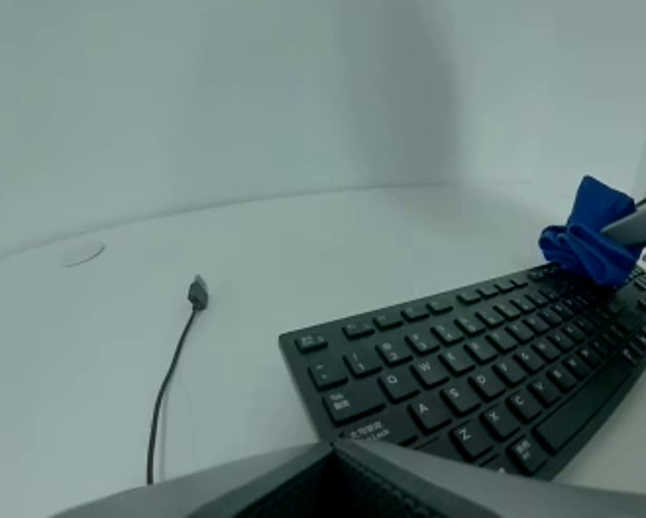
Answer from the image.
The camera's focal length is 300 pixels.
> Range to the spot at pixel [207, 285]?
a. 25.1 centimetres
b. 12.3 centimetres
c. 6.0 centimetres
a
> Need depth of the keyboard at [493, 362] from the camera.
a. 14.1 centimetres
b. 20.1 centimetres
a
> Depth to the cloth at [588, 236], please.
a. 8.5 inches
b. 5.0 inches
a
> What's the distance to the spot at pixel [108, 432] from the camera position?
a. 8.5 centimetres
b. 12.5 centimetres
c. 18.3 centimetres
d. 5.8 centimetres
b
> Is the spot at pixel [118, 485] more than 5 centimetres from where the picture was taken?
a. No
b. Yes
b
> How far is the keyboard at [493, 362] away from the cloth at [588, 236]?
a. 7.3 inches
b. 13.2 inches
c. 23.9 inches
a
